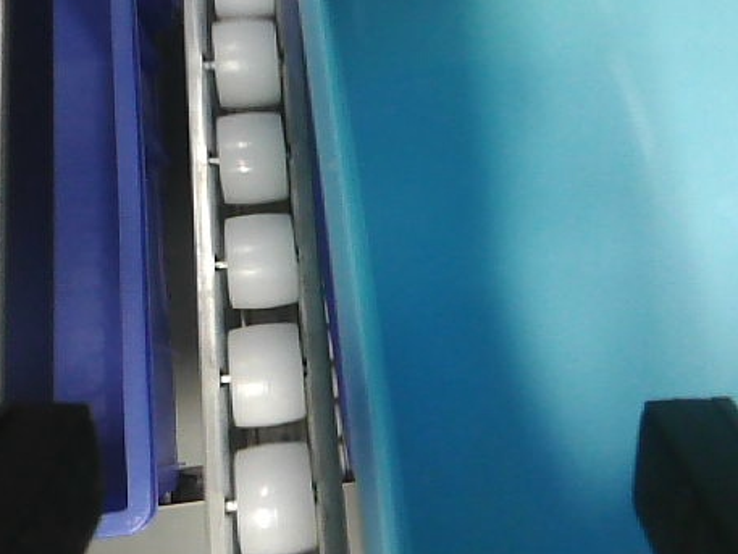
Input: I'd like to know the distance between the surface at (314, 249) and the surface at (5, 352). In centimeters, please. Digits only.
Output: 9.3
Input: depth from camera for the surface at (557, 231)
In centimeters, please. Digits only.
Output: 25.6
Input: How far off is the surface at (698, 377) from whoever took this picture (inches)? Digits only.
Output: 9.8
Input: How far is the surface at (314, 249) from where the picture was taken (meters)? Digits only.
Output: 0.251
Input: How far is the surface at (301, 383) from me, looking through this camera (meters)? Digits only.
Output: 0.246
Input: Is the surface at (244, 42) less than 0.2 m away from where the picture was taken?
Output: no
